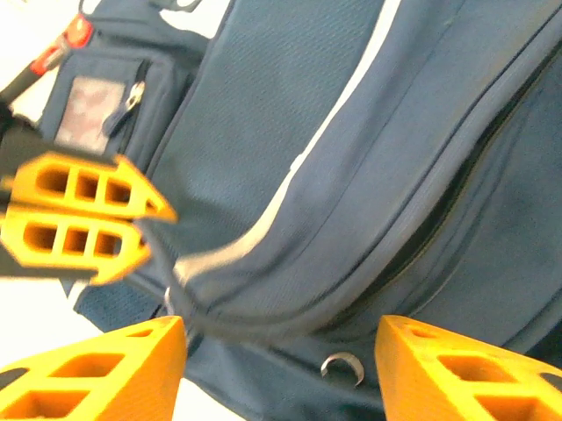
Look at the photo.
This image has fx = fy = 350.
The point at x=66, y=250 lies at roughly 13.3 cm from the camera.
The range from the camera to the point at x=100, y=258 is 13.8 cm.
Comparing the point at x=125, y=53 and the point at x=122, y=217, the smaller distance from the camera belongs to the point at x=122, y=217.
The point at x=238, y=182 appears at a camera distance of 15.3 cm.
